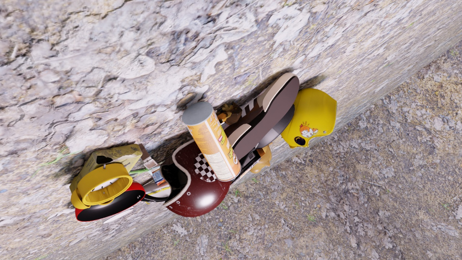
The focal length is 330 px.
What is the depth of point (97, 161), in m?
0.78
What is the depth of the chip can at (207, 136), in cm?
81.4
